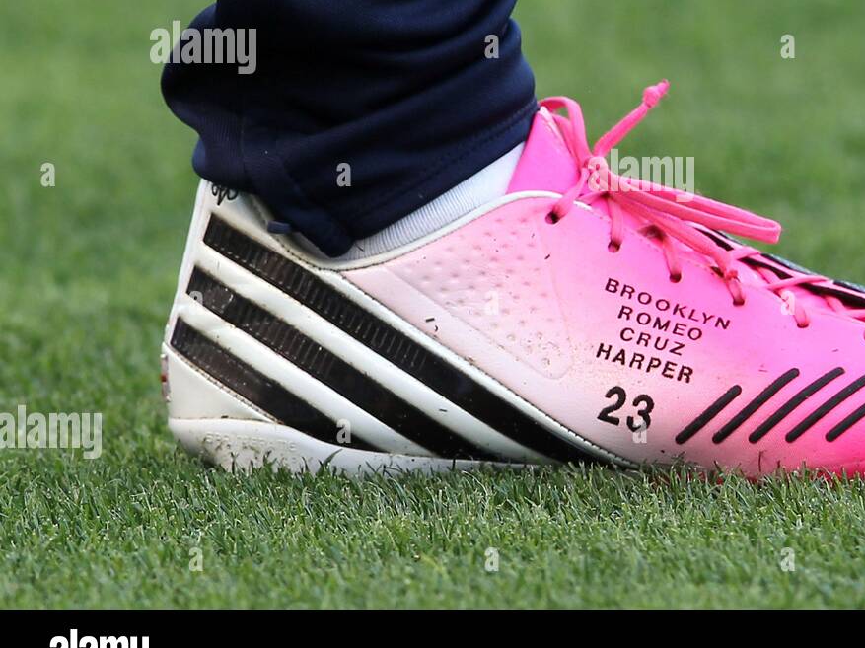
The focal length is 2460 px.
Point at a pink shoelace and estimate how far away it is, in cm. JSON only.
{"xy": [686, 219], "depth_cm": 77.4}
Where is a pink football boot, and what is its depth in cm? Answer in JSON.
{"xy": [602, 344], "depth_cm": 74.6}
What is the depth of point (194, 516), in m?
0.719
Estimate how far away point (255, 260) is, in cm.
74.4
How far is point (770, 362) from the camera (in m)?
0.751
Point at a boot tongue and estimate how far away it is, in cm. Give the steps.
Position in the image: (543, 160)
Edge pixels: (542, 189), (546, 109)
Span in the image = √((546 − 542)² + (189 − 109)²) = 80 px
True span ≈ 2.5 cm
Depth = focal length × true span ÷ span in the image = 2460 × 2.5 ÷ 80 = 76.9 cm
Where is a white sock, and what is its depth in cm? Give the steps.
Position in the image: (441, 207)
Edge pixels: (336, 261), (524, 148)
Span in the image = √((524 − 336)² + (261 − 148)²) = 219 px
True span ≈ 6.6 cm
Depth = focal length × true span ÷ span in the image = 2460 × 6.6 ÷ 219 = 74.1 cm
